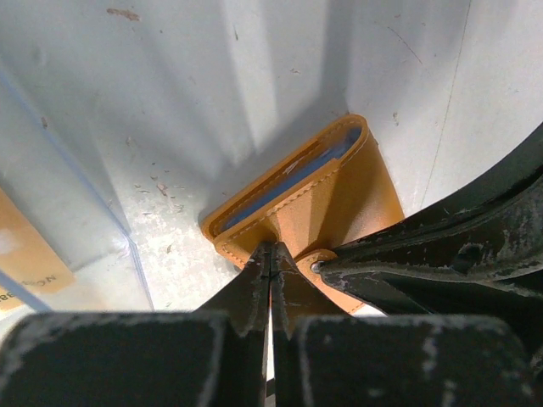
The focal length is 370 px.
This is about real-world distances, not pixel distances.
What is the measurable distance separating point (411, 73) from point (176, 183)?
0.327 feet

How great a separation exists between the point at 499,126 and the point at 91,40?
194 millimetres

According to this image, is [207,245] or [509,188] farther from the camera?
[207,245]

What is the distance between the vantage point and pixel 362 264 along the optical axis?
0.452 ft

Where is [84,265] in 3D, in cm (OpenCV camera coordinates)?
(-6.6, 2.2, 12.9)

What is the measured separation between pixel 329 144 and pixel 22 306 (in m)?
0.124

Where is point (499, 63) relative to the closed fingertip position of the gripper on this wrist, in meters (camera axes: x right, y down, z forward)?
(0.102, -0.082, 0.012)

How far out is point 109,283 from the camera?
0.141 meters

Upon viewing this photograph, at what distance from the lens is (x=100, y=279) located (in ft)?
0.451

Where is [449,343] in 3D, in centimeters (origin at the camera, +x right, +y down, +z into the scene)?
(1.6, 1.2, 3.2)

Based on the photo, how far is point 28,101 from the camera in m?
0.093

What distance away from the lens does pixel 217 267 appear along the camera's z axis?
16.3cm

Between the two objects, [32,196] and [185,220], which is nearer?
[32,196]

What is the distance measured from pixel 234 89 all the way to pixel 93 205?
0.059 meters

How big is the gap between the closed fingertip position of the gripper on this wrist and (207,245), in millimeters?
27

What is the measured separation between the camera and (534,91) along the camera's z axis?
18.6cm

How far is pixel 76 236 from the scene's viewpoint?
122 mm

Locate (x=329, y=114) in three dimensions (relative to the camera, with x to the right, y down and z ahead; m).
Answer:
(0.022, -0.034, 0.138)

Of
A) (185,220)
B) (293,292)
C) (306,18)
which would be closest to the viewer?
(293,292)

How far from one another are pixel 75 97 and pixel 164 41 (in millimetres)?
28

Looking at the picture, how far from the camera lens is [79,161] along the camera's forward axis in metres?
0.108

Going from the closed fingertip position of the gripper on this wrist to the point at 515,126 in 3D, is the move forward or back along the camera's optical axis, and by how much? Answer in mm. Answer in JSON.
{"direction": "forward", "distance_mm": 49}

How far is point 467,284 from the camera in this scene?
0.366 feet

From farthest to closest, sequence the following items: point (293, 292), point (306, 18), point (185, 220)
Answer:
point (185, 220) > point (306, 18) > point (293, 292)

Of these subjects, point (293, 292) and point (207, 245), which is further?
point (207, 245)

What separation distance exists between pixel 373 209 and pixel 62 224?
4.69 inches

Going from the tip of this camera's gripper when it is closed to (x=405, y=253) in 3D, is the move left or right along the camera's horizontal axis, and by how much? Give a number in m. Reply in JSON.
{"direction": "right", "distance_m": 0.045}
